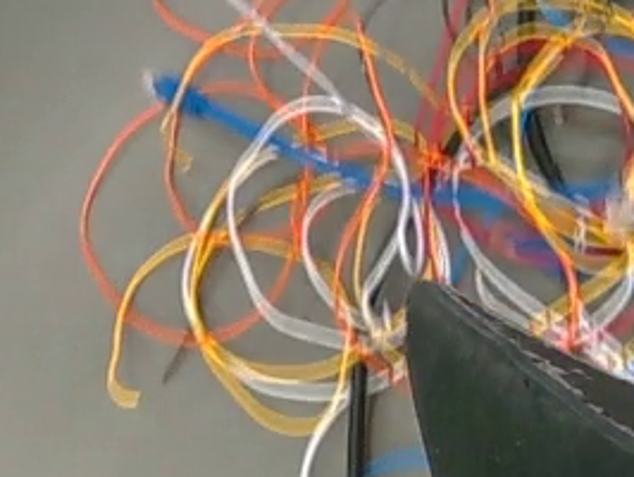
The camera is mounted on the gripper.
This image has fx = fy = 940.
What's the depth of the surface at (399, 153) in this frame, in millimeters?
425mm
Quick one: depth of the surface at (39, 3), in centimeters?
49.3cm
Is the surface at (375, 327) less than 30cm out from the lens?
Nope
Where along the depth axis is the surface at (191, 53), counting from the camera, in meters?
0.464m
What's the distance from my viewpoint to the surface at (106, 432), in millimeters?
416mm
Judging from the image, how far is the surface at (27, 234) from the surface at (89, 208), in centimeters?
3.5cm
